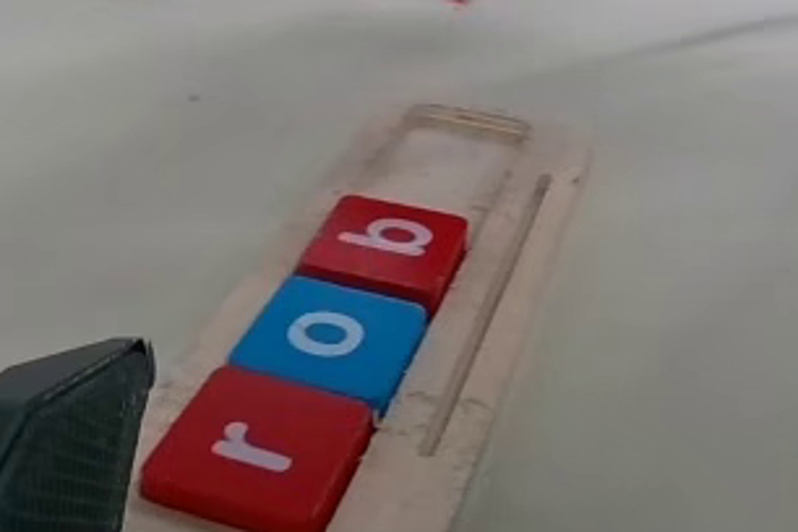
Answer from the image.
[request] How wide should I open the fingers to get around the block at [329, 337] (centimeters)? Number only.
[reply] 3.3
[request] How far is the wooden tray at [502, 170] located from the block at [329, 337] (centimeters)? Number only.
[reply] 9.5
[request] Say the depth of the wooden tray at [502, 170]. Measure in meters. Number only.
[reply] 0.282
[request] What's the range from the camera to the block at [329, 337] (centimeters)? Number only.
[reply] 20.7
